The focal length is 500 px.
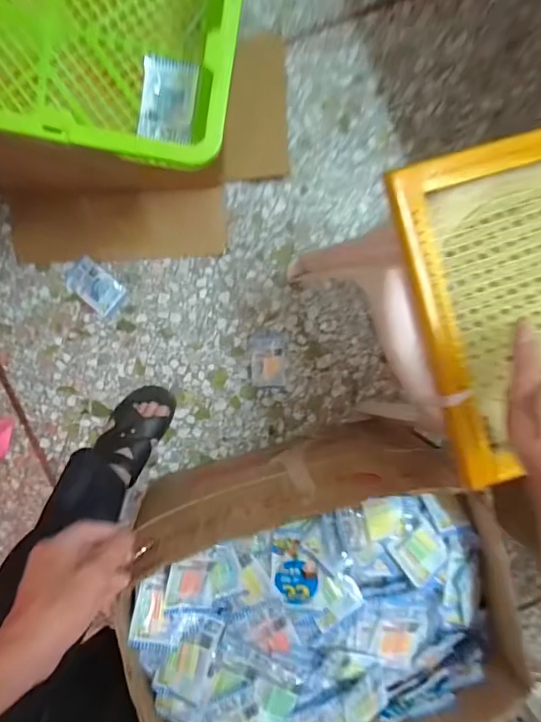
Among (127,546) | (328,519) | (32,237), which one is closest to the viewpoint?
(127,546)

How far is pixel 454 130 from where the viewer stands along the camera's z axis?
98.6 centimetres

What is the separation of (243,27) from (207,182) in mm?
291

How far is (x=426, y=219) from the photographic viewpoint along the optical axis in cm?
51.9

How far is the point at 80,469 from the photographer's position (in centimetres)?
82.1

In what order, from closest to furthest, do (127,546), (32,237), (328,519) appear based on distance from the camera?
(127,546) < (328,519) < (32,237)

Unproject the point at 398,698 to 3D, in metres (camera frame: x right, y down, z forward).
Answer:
(0.180, 0.472, 0.693)

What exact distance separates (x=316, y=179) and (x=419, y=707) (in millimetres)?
888

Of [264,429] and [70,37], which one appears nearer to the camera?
[70,37]

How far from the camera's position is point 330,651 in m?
0.629

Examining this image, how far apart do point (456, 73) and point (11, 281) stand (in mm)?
940

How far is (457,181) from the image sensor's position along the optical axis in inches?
20.30

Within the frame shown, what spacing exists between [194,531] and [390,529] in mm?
249

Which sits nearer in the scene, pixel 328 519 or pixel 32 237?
pixel 328 519

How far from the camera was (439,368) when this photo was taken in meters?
0.529

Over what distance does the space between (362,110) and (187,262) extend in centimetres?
45.0

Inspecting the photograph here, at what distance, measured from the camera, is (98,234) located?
0.930 metres

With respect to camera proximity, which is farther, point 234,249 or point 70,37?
point 234,249

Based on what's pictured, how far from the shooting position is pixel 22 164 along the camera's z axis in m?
0.836

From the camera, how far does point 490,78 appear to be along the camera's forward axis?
0.971m

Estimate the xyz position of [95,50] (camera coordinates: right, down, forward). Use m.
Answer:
(-0.223, -0.395, 0.631)

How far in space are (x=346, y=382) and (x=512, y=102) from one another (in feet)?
2.127

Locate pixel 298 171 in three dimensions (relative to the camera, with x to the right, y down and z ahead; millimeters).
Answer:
(53, -365, 956)
